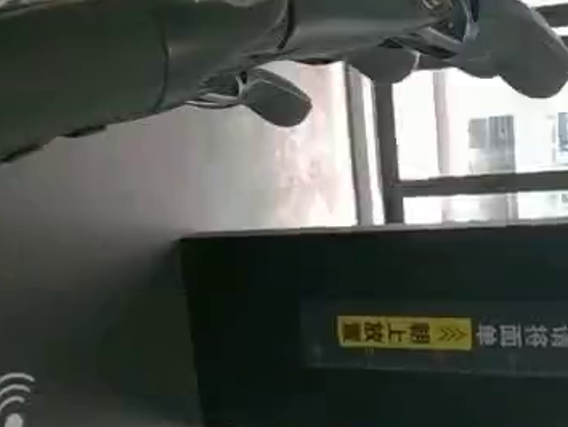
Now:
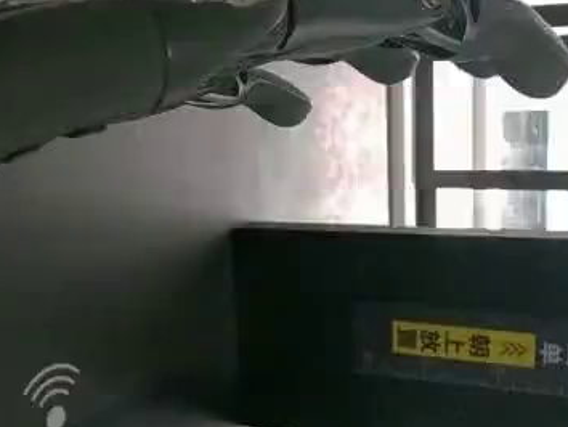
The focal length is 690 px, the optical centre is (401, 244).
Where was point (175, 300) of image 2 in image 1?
[128, 308]
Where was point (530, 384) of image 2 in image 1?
[468, 366]
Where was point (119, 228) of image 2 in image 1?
[68, 241]
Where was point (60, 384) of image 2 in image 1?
[15, 392]
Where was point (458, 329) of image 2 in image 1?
[399, 319]
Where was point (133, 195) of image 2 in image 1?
[81, 209]
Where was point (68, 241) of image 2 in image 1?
[16, 254]
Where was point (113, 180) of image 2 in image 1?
[59, 196]
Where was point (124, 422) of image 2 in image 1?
[82, 426]
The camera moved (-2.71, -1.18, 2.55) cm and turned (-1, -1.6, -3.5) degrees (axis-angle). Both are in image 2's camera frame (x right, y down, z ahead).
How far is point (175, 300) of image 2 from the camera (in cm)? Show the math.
Same point in image 1: (128, 308)
Lens distortion: small
Without the rotation = (128, 308) rotated by (1, 1.6, 3.5) degrees = (147, 279)
Parallax in x = 147 - 175 = -28 px
Pixels from centre = 147 - 401 = -254 px
Depth = (focal length × move right - pixels from centre × move ahead) / parallax = (690 × (-2.71) - (-254) × 2.55) / (-28) = (-1869.9 - (-647.7)) / (-28) = -1222.2 / (-28) = 43.6 cm
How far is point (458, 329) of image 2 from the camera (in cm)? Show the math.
Same point in image 1: (399, 319)
Lens distortion: small
Without the rotation = (399, 319) rotated by (1, 1.6, 3.5) degrees = (414, 307)
Parallax in x = 414 - 458 = -44 px
Pixels from centre = 414 - 401 = 13 px
Depth = (focal length × move right - pixels from centre × move ahead) / parallax = (690 × (-2.71) - 13 × 2.55) / (-44) = (-1869.9 - 33.15) / (-44) = -1903.05 / (-44) = 43.3 cm
